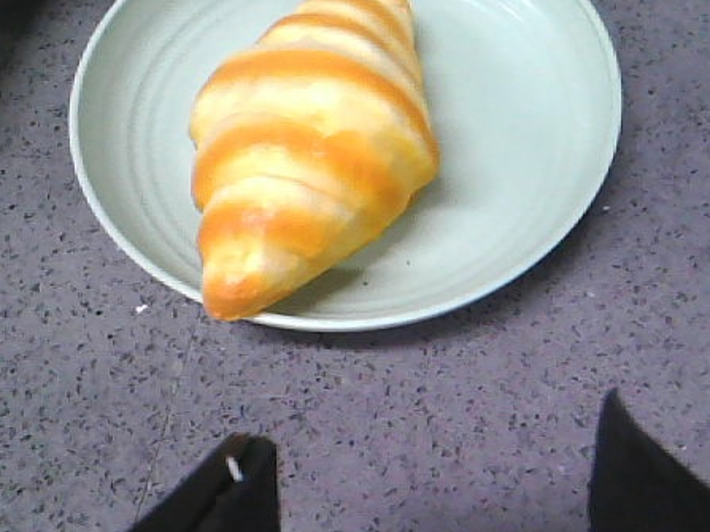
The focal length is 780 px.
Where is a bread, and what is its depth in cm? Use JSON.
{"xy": [312, 132], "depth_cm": 23.7}
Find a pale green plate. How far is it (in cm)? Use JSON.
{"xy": [517, 50], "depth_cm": 31.9}
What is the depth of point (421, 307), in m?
0.245
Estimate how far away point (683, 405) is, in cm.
25.6
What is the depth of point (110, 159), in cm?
28.4
